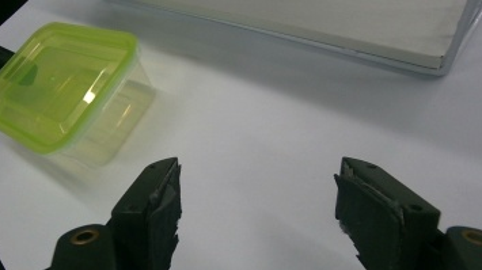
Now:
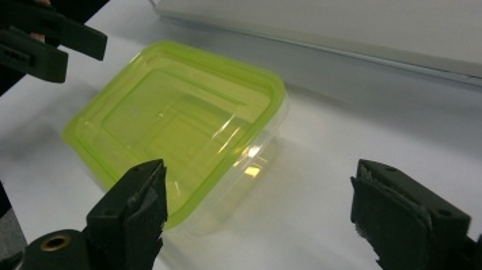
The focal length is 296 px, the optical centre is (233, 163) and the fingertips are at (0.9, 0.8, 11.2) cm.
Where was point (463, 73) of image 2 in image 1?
[354, 49]
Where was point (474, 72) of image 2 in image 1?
[367, 50]
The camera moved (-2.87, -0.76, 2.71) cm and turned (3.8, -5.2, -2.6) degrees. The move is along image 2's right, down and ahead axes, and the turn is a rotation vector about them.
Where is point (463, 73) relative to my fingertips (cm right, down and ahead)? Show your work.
Same point in image 1: (354, 49)
Lens distortion: small
With the camera's turn undone = (354, 49) rotated by (-3.8, 5.2, 2.6) degrees = (388, 73)
Parallax in x = 388 − 463 = -75 px
Pixels from centre = 388 − 233 = 155 px
Depth = (focal length × move right − pixels from centre × move ahead) / parallax = (296 × (-2.87) − 155 × 2.71) / (-75) = (-849.52 − 420.05) / (-75) = -1269.57 / (-75) = 16.9 cm
Right of the camera ≈ 13.3 cm
Down from the camera ≈ -5.2 cm
From the fingertips = (right, down, depth) − fingertips = (13.3, -5.2, 16.9) − (0.9, 0.8, 11.2) = (12.4, -6.0, 5.7) cm
Between the fingers? no
